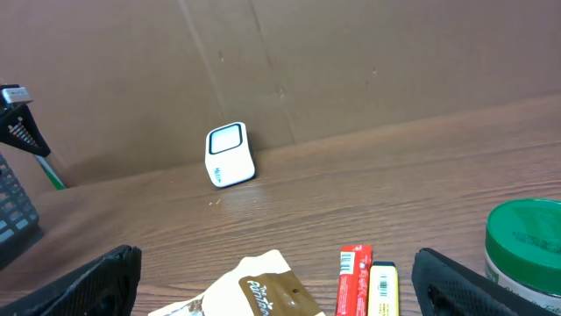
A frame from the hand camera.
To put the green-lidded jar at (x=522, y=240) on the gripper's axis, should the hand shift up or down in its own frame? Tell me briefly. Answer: Go down.
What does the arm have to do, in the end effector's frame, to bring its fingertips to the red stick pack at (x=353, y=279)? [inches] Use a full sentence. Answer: It's 3 in to the right, 6 in down and 5 in forward.
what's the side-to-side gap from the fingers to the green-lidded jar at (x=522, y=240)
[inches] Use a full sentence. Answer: The off-center distance of the green-lidded jar at (x=522, y=240) from the gripper centerline is 6 in to the right.
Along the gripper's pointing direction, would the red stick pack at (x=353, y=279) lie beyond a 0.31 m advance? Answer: no
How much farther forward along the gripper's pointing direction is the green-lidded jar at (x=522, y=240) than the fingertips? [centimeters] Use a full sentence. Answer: Measured along the approach axis, the fingertips are short of the green-lidded jar at (x=522, y=240) by 7 cm.
